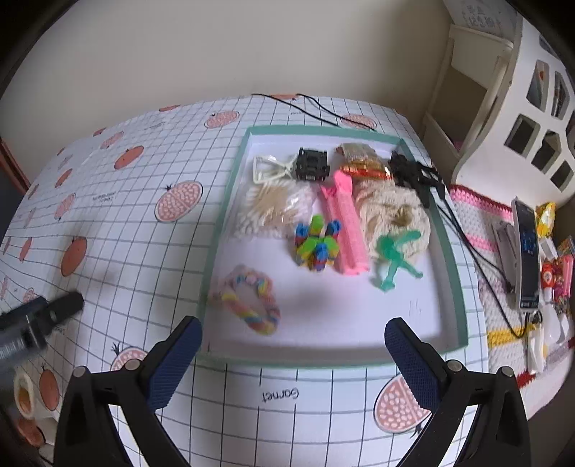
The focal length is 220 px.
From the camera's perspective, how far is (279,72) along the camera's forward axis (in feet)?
1.201

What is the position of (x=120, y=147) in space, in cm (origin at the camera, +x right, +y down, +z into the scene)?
(-34.2, -21.4, 31.2)

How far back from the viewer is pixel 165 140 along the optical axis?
0.302 metres

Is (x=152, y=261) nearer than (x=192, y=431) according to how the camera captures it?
No

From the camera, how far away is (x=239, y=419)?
0.448ft

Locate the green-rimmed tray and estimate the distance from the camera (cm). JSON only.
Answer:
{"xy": [440, 244], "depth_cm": 19.4}

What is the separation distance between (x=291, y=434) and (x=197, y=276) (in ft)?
0.523

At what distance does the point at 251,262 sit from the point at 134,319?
0.430 ft

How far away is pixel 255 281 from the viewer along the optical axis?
184 millimetres

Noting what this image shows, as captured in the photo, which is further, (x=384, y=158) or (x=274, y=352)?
(x=384, y=158)

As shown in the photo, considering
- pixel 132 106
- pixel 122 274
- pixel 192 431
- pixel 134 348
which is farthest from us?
pixel 132 106

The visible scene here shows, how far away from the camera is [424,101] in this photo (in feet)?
1.211

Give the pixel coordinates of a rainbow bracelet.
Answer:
(251, 304)

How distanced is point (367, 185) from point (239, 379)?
0.704 feet

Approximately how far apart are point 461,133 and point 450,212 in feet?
1.325

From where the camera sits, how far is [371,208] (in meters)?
0.203

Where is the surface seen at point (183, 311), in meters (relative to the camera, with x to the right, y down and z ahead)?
(-0.093, 0.052, 0.175)

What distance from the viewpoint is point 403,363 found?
0.264 feet

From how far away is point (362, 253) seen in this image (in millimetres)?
183
